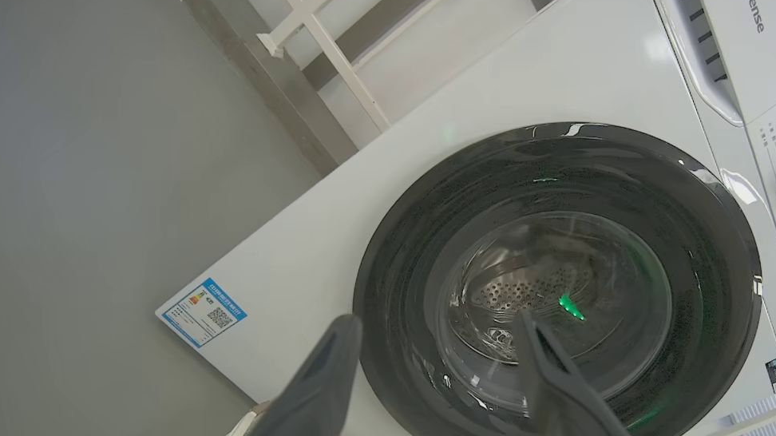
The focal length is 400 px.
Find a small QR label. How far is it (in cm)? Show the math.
Pixel: (205, 312)
Opposite edges: (188, 294), (218, 334)
Span in the image = √((218 - 188)² + (334 - 294)²) = 50 px
Physical span ≈ 6.2 cm
Distance from the camera = focal length × physical span / span in the image = 400 × 6.2 / 50 = 49.6 cm
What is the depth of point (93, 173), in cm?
53.5
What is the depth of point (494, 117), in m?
0.373
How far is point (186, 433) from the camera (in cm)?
47.1
